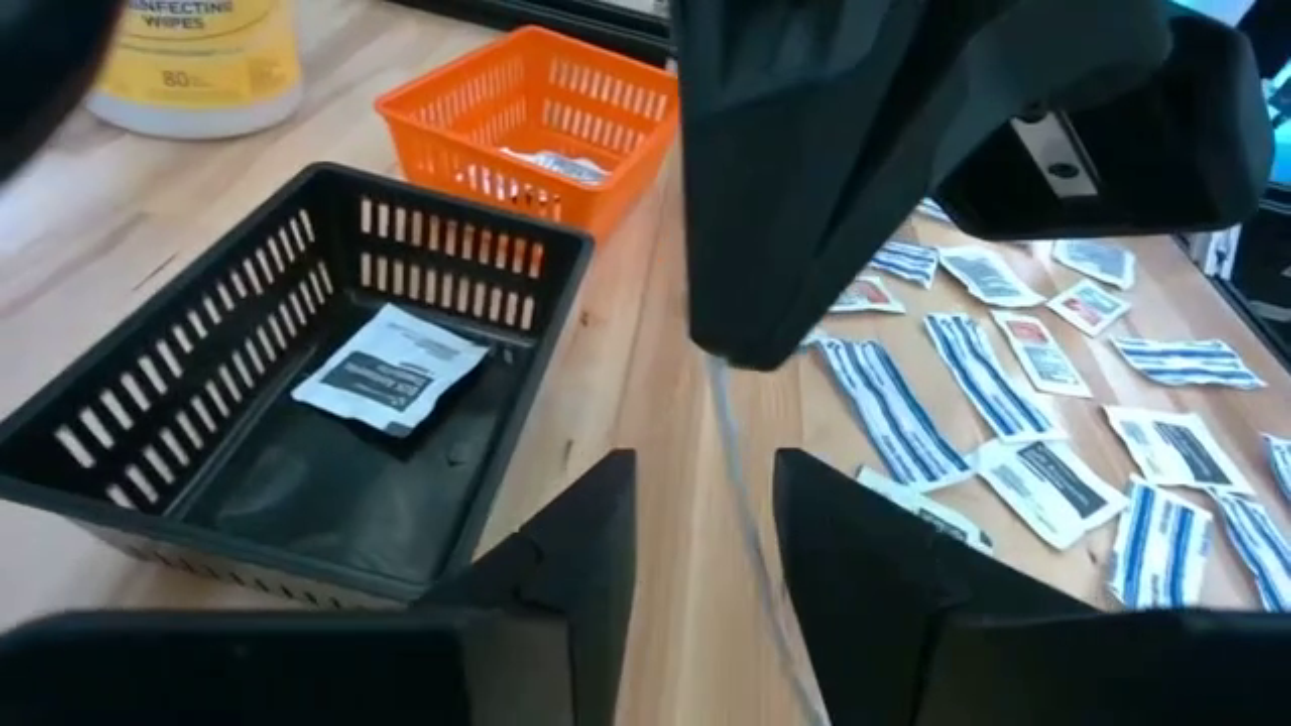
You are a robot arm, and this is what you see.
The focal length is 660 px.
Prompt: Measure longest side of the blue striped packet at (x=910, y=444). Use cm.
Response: 8.7 cm

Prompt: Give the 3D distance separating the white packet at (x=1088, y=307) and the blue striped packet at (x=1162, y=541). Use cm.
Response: 18.0 cm

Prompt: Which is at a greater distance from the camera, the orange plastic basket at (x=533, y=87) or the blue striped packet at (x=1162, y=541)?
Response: the orange plastic basket

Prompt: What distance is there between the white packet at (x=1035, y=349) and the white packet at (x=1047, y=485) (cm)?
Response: 10.3 cm

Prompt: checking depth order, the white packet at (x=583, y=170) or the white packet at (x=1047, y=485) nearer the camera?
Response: the white packet at (x=1047, y=485)

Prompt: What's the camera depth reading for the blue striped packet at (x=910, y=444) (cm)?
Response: 28.5 cm

